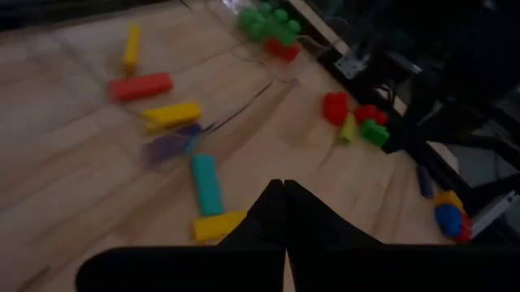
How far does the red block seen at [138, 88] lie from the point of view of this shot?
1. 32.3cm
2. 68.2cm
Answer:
1
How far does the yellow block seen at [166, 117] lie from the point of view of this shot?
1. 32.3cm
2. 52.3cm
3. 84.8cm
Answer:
1
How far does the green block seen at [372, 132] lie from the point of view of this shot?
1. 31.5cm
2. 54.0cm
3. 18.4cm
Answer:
2
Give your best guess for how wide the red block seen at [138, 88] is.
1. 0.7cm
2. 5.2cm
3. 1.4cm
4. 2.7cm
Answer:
4
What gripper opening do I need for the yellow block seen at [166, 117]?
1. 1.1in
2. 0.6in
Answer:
1
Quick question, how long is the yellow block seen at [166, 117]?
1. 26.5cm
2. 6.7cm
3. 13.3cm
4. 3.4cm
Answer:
2
